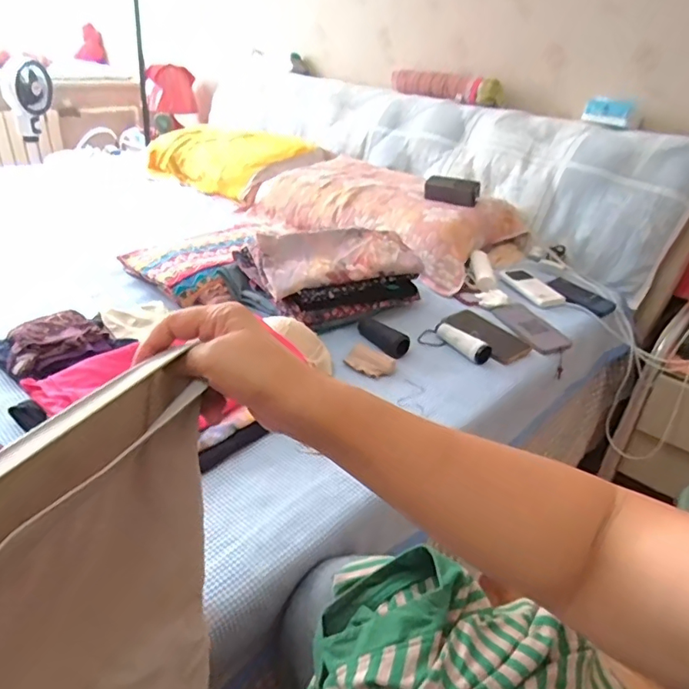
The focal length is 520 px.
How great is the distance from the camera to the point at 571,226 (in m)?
1.243

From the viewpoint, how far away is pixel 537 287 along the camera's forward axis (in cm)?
112.5

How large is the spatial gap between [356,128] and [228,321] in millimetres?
1416

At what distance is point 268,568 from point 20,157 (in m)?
2.425

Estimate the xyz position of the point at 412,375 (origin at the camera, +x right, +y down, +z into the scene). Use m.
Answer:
(0.113, 0.052, 0.861)

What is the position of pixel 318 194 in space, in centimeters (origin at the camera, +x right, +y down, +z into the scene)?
(-6.6, -38.7, 133.6)

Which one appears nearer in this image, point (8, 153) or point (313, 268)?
point (313, 268)

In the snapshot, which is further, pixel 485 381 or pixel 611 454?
pixel 611 454

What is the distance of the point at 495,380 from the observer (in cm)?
89.0

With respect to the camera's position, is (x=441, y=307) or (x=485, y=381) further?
(x=441, y=307)

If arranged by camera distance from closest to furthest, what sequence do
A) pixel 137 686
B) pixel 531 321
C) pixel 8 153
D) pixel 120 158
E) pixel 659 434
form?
1. pixel 137 686
2. pixel 531 321
3. pixel 659 434
4. pixel 120 158
5. pixel 8 153

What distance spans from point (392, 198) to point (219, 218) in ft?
1.666

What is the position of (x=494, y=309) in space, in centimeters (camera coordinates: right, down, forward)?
(30.8, -7.2, 106.4)

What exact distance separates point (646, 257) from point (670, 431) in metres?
0.392

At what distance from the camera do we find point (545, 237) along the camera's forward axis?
128.4 cm

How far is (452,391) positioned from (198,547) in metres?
0.558

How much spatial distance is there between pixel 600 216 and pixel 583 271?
13.0cm

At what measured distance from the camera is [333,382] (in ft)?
1.130

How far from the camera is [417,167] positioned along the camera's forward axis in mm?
1575

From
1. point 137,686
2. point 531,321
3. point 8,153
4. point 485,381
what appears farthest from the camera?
point 8,153

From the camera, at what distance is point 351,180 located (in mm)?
1360

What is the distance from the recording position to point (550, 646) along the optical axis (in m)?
0.444

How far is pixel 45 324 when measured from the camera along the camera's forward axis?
2.609 ft
